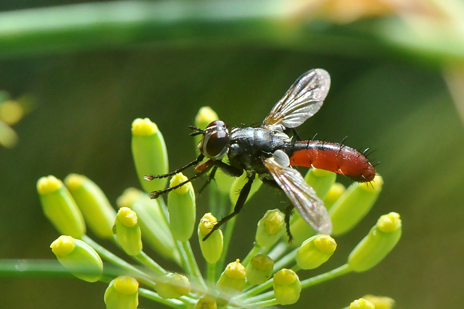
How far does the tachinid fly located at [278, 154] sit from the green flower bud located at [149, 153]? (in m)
0.008m
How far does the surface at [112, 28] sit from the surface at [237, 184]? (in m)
0.014m
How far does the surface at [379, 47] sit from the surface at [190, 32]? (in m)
0.013m
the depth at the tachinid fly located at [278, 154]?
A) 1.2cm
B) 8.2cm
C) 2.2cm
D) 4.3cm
D
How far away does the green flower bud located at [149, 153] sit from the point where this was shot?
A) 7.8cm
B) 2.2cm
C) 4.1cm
C
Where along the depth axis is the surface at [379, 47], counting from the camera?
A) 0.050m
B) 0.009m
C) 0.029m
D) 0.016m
A
